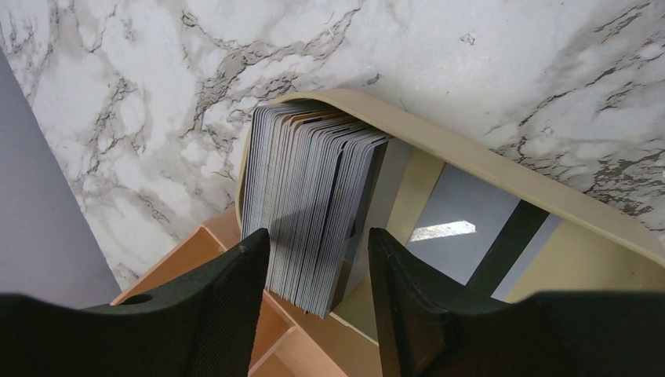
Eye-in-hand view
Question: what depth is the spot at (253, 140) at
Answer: 140 millimeters

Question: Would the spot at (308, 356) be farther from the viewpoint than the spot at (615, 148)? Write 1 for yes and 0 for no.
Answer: 1

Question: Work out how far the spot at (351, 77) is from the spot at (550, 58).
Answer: 87 millimeters

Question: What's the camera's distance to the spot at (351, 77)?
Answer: 173 millimeters

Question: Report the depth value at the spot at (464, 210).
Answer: 165 millimeters

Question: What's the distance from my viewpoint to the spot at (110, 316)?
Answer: 42 millimeters

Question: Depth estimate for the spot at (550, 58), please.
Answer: 133 millimeters

